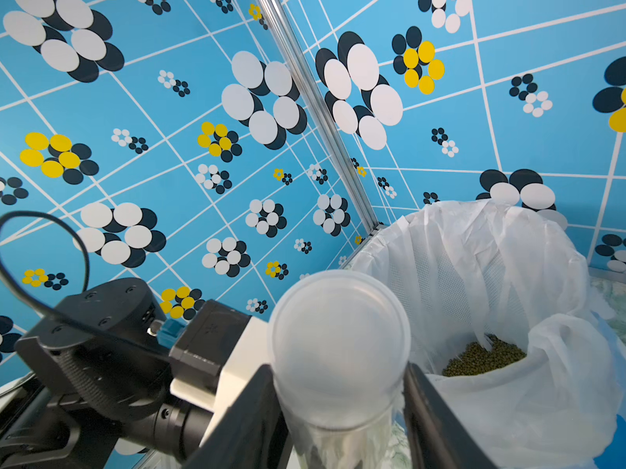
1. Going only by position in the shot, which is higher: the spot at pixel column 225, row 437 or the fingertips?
the fingertips
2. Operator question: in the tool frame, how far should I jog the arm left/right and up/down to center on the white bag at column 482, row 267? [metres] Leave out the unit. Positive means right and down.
[0.214, 0.127]
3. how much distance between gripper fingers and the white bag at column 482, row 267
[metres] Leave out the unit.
0.355
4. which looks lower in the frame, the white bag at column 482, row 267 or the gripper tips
the gripper tips
